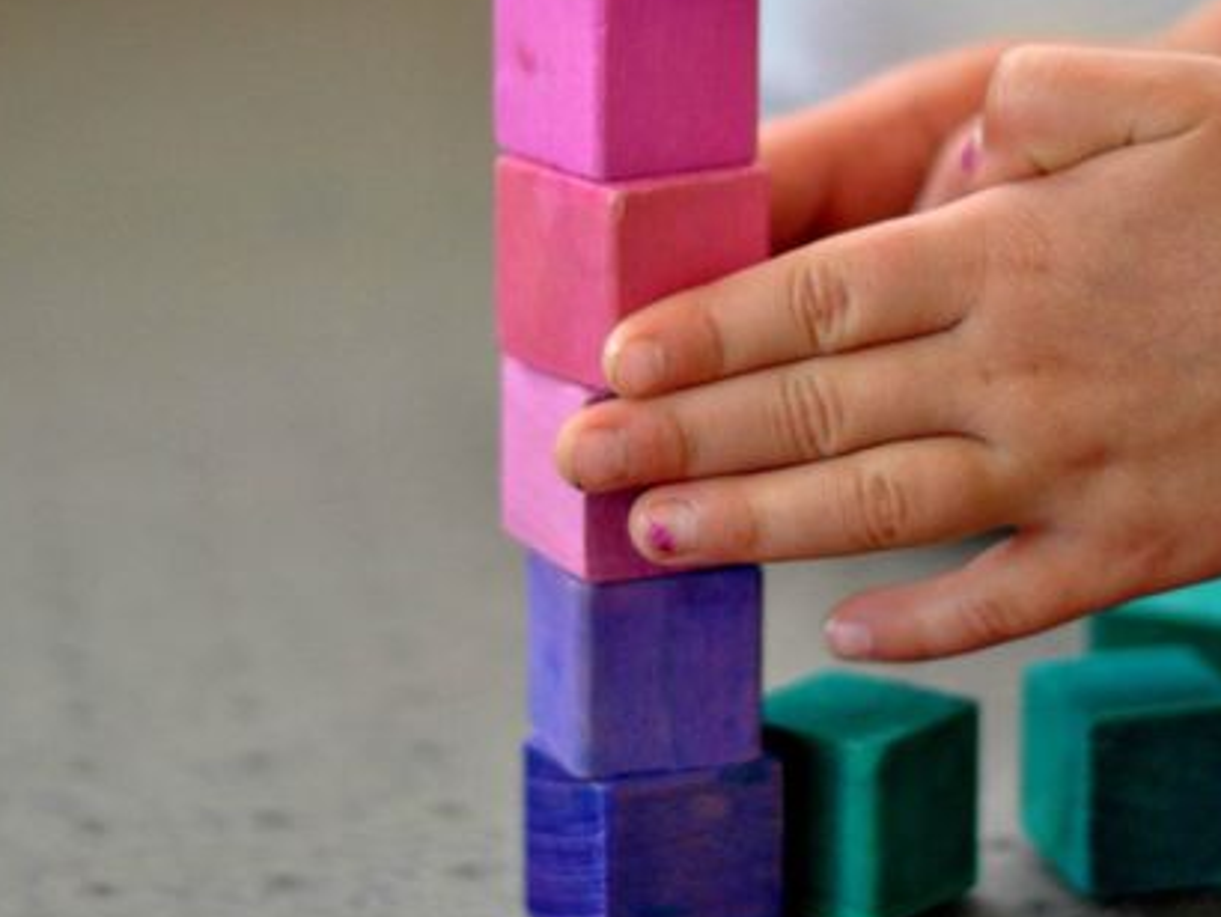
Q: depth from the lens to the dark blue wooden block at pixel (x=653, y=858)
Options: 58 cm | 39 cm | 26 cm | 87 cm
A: 58 cm
